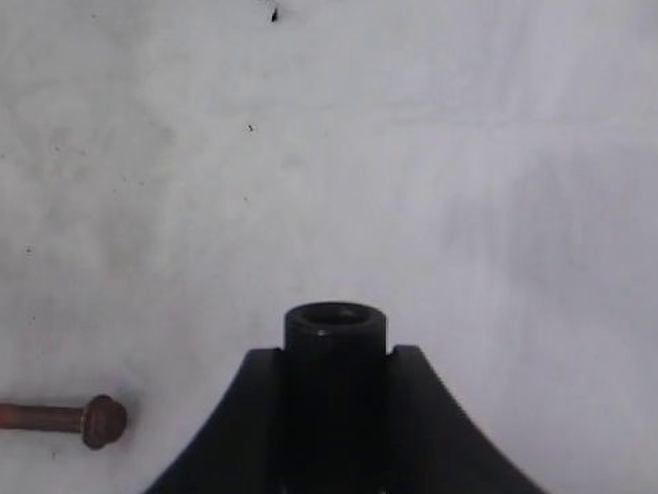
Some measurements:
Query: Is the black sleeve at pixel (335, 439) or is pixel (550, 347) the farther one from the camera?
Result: Pixel (550, 347), it's more distant.
